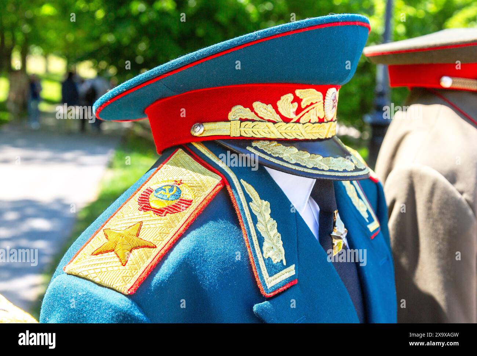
d(the spot at x=234, y=59, the blue uniform jacket near x=240, y=263) (metres): 0.21
the blue peaked cap depth (metres): 0.84
depth to the spot at x=346, y=305 (metres): 0.89
Euclidean the red cap band near x=245, y=109–the spot at x=463, y=87 (metres): 0.45
camera range to the red cap band near x=245, y=109 (metres): 0.86
distance from camera to the blue uniform jacket (metres): 0.83
